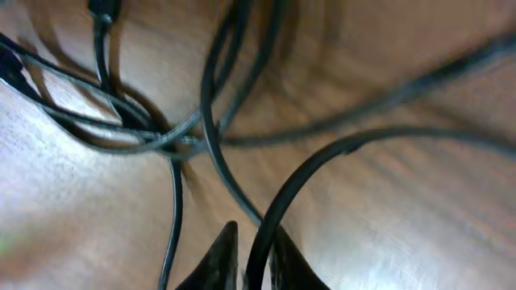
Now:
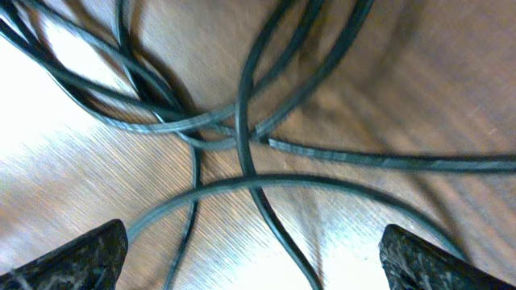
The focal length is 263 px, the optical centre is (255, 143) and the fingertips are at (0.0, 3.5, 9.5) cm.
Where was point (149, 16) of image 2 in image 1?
[122, 57]
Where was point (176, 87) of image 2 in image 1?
[153, 113]
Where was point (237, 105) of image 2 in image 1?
[201, 108]
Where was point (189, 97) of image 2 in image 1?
[164, 120]
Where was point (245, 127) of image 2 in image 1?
[211, 125]
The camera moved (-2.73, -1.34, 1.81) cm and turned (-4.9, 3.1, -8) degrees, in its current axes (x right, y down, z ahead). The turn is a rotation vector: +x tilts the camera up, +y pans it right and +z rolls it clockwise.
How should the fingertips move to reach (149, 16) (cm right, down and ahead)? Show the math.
Same point in image 1: (122, 57)
Lens distortion: small
With the camera's turn undone = (122, 57) rotated by (4.9, -3.1, 8) degrees = (114, 8)
Parallax in x = 114 - 149 = -35 px
Pixels from centre = 114 - 255 = -141 px
Depth = (focal length · move right - pixels from centre · move ahead) / parallax = (263 · (-2.73) - (-141) · 1.81) / (-35) = (-717.99 - (-255.21)) / (-35) = -462.78 / (-35) = 13.2 cm
Right of the camera = (x - centre x) · depth / focal length = (149 - 255) · 13.2 / 263 = -5.3 cm
Down from the camera = (y - centre y) · depth / focal length = (16 - 143) · 13.2 / 263 = -6.4 cm
From the fingertips = (right, down, depth) - fingertips = (-5.3, -6.4, 13.2) - (0.0, 3.5, 9.5) = (-5.3, -9.9, 3.7) cm
Would the fingertips close on that exact spot? no
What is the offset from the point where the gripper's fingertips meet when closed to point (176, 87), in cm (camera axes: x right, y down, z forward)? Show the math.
Same point in image 1: (153, 113)
Lens distortion: small
With the camera's turn undone = (153, 113) rotated by (4.9, -3.1, 8) degrees = (142, 73)
Parallax in x = 142 - 176 = -34 px
Pixels from centre = 142 - 255 = -113 px
Depth = (focal length · move right - pixels from centre · move ahead) / parallax = (263 · (-2.73) - (-113) · 1.81) / (-34) = (-717.99 - (-204.53)) / (-34) = -513.46 / (-34) = 15.1 cm
Right of the camera = (x - centre x) · depth / focal length = (176 - 255) · 15.1 / 263 = -4.5 cm
Down from the camera = (y - centre y) · depth / focal length = (87 - 143) · 15.1 / 263 = -3.2 cm
From the fingertips = (right, down, depth) - fingertips = (-4.5, -3.2, 15.1) - (0.0, 3.5, 9.5) = (-4.5, -6.7, 5.6) cm
Would the fingertips close on that exact spot? no
